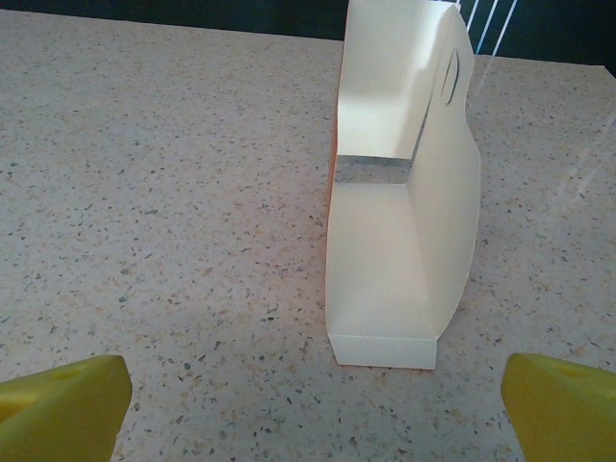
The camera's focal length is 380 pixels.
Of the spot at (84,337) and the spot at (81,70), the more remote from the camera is the spot at (81,70).
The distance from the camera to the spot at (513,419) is 90 mm.
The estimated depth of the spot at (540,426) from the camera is 80 mm.
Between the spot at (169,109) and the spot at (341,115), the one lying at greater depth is the spot at (169,109).
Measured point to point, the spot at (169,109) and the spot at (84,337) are 199 mm apart.
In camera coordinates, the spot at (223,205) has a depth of 235 mm.
